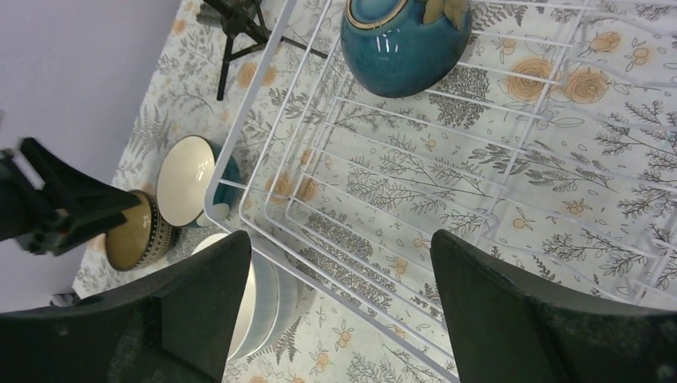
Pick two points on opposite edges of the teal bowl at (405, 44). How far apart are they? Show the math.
Real span ~ 10.8 cm
Edges: (342, 49), (465, 49)
Apparent span = 465 - 342 = 123 px
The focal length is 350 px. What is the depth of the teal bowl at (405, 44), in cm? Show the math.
Distance = focal length * real span / apparent span = 350 * 10.8 / 123 = 30.7 cm
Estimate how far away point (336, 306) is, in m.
0.36
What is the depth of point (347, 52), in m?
0.32
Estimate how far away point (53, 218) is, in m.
0.33
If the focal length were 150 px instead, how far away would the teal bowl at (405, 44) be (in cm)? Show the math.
Distance = focal length * real span / apparent span = 150 * 10.8 / 123 = 13.2 cm
